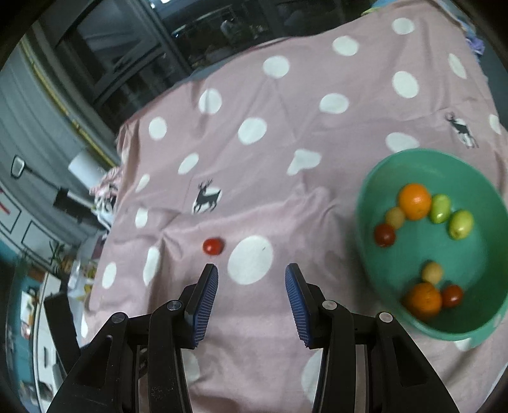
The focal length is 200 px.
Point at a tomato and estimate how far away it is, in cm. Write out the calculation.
Pixel: (214, 246)
Endpoints: (202, 246), (223, 246)
Apparent size = 223 − 202 = 21 px
True size ≈ 3.2 cm
Distance = focal length × true size ÷ apparent size = 200 × 3.2 ÷ 21 = 30.5 cm
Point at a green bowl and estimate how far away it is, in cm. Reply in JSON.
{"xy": [399, 274], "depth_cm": 16.5}
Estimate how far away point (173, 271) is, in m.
0.302
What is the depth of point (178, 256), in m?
0.314
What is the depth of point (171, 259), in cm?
31.2
